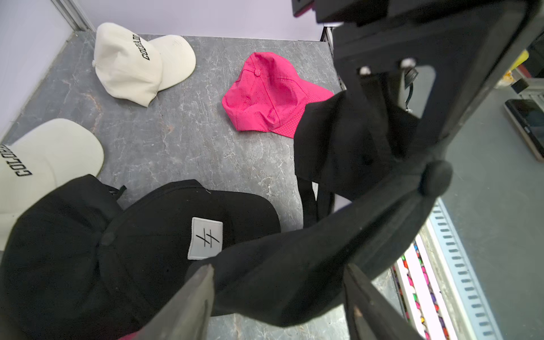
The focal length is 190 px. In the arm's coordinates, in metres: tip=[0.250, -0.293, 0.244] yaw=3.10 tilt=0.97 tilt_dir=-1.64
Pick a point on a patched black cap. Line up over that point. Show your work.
Patched black cap: at (176, 229)
Where the gripper would land: (267, 278)
Gap right in the picture ≈ -0.115 m
Gap up in the picture ≈ 0.050 m
Picture right, in the arm's axes = (cos(yaw), sin(yaw)) = (cos(3.10), sin(3.10)) = (-0.999, 0.042)
Picture up, in the arm's axes = (-sin(yaw), cos(yaw)) = (-0.042, -0.999)
Move = gap right × picture right + gap up × picture up = -0.115 × (-0.999, 0.042) + 0.050 × (-0.042, -0.999) = (0.113, -0.055) m
New position = tip + move = (0.250, -0.293) + (0.113, -0.055) = (0.363, -0.348) m
Length of the move = √(0.113² + (-0.055)²) = 0.126 m
Lined up already (within 0.02 m)? 0.126 ≥ 0.02, so no
